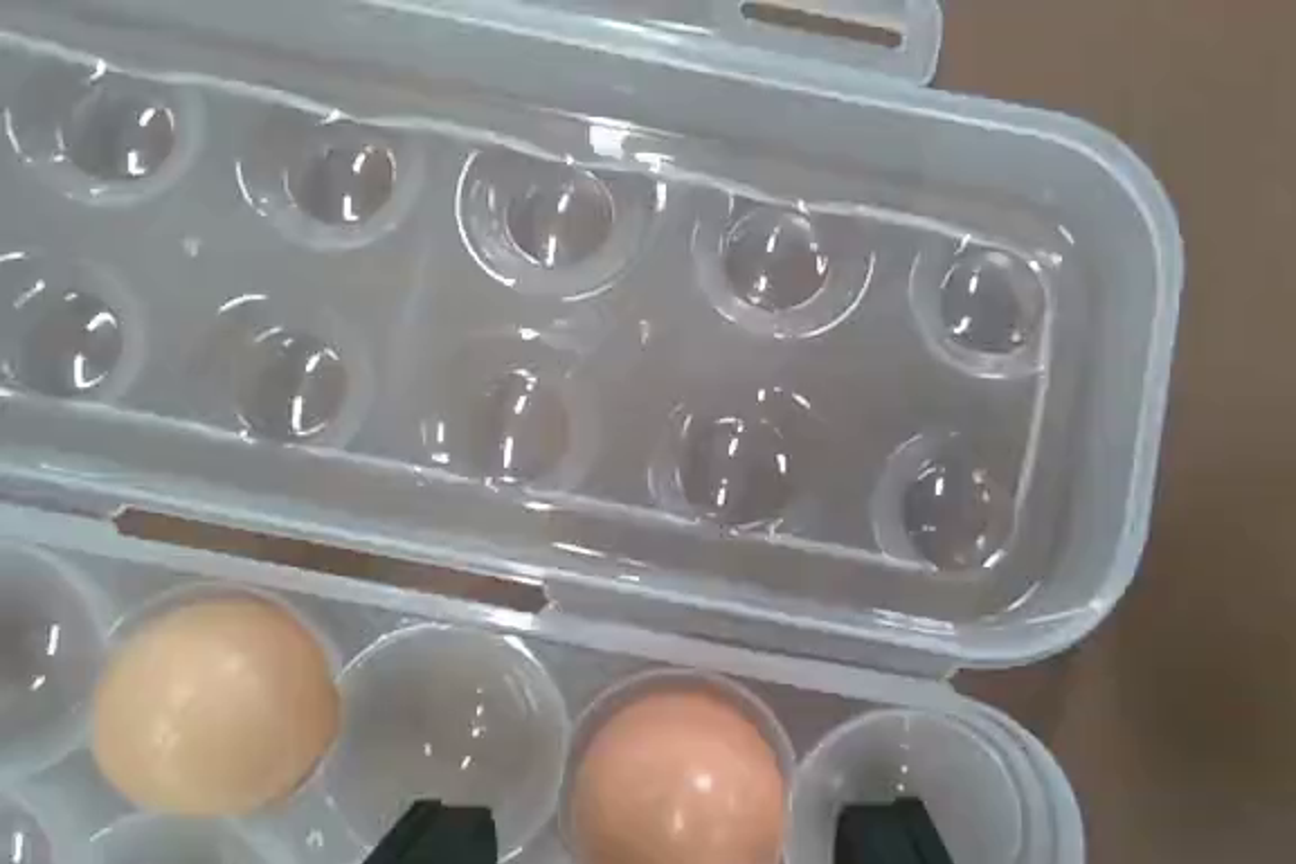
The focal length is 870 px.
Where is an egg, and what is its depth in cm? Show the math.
Pixel: (217, 703)
Opposite edges: (216, 599), (216, 813)
Apparent span = 813 - 599 = 214 px
True span: about 4.1 cm
Distance = focal length * true span / apparent span = 870 * 4.1 / 214 = 16.7 cm
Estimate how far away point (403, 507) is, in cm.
17.5
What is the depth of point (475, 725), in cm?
18.1
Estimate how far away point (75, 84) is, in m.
0.180
